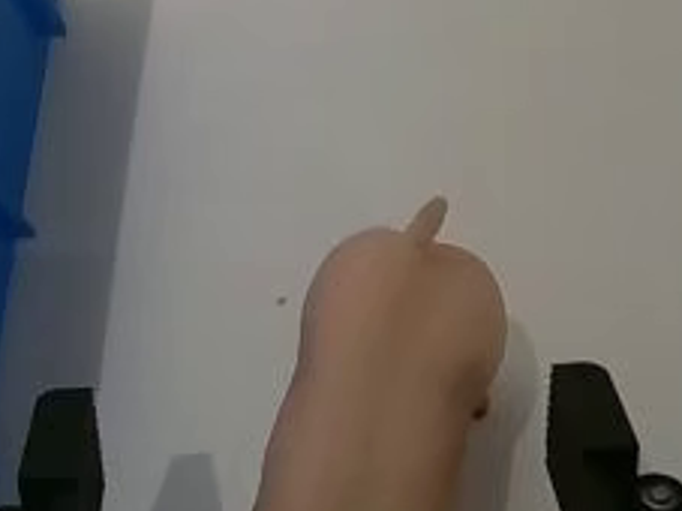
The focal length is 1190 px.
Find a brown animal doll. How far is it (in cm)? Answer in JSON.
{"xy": [404, 320], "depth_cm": 16.8}
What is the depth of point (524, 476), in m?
0.20
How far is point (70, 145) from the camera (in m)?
0.25
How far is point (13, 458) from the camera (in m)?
0.21
